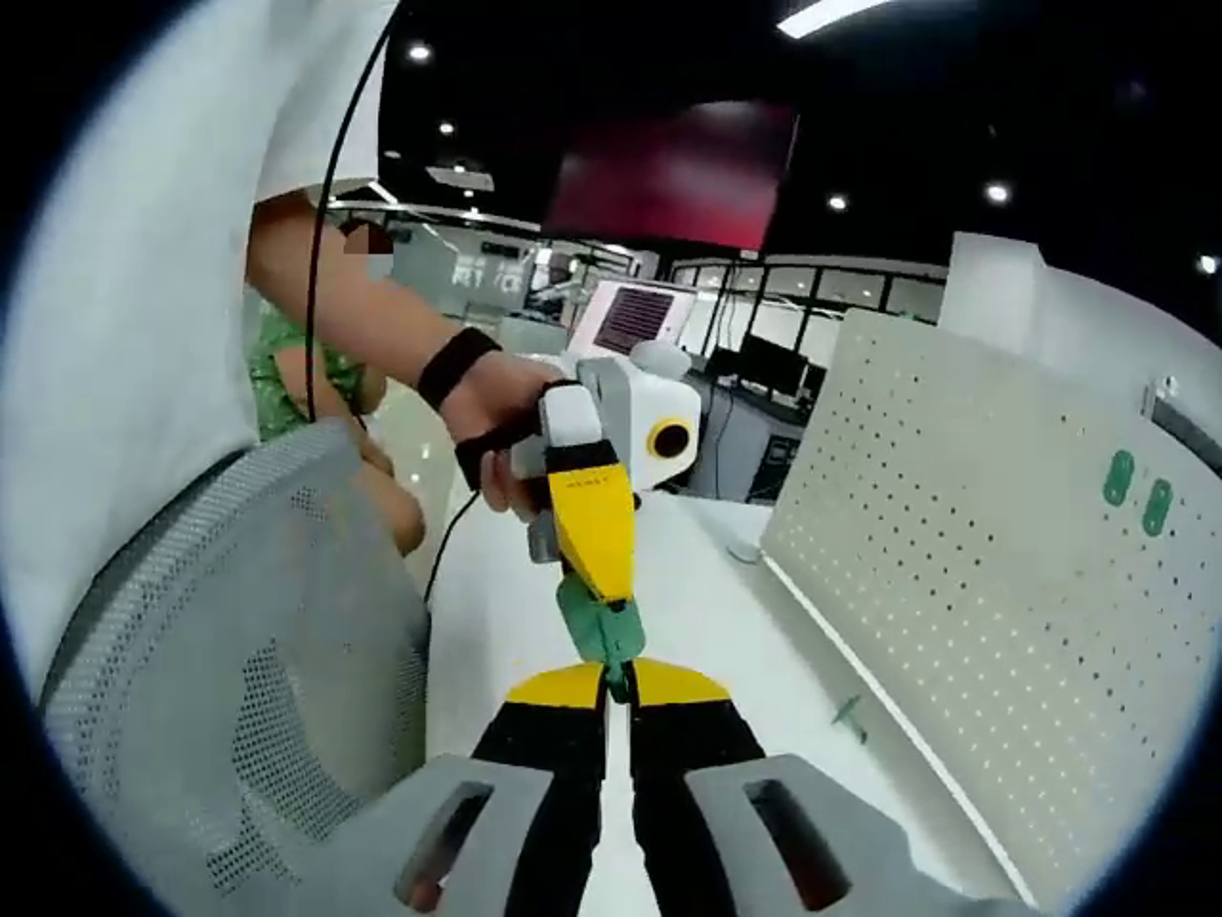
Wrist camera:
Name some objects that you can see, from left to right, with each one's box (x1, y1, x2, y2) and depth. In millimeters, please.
1. black computer monitor: [705, 346, 739, 380], 2842 mm
2. black computer monitor: [737, 334, 808, 395], 2763 mm

